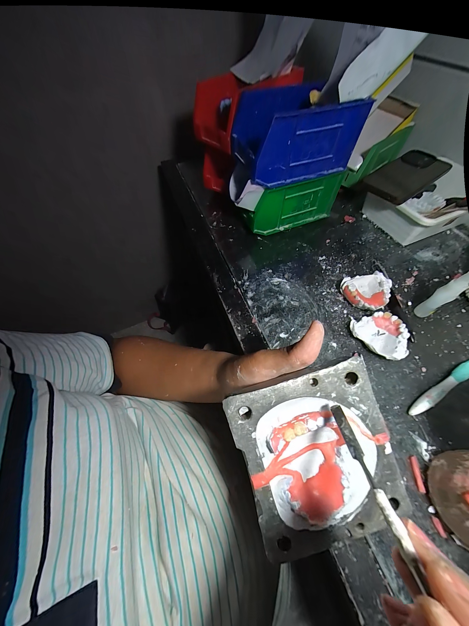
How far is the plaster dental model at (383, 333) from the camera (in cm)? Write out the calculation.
Endpoints: (352, 319), (402, 359)
True size: about 8.3 cm
Size in pixels = sqrt((402 - 352)^2 + (359 - 319)^2) = 64 px
Focal length: about 210 px
Distance = focal length * true size / size in pixels = 210 * 8.3 / 64 = 27.2 cm
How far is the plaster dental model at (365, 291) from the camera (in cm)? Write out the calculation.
Endpoints: (339, 289), (391, 289)
True size: about 7.6 cm
Size in pixels = 391 - 339 = 52 px
Distance = focal length * true size / size in pixels = 210 * 7.6 / 52 = 30.7 cm
